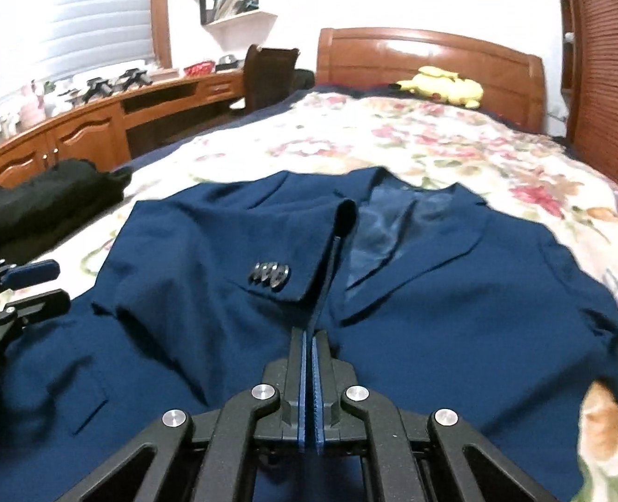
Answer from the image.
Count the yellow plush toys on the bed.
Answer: One
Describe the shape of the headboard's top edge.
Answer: Gently curved arch
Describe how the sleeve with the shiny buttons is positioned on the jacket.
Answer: It is folded inward across the front of the jacket.
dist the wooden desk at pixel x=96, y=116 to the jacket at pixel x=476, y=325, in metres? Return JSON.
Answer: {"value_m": 1.380}
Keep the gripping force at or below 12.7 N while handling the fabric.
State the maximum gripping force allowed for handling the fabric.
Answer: 12.7 N
